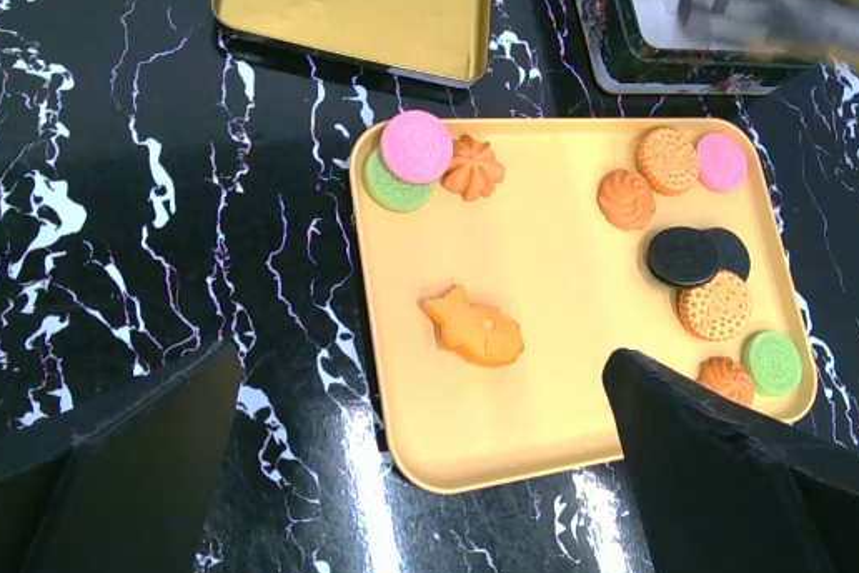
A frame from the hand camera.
- To put the tray @ (535, 252) at the pink disc @ (417, 142), which way in the frame must it move? Answer with up or down.
- up
- Say whether the orange cookie @ (716, 308) appears up or down from the pink disc @ (417, 142) in the image.
- down
- If the tray @ (535, 252) stays put, which way does the orange cookie @ (716, 308) go to reach it, right or left?
- left
- Moving the pink disc @ (417, 142) horizontally to reach the orange cookie @ (716, 308): right or left?
- right
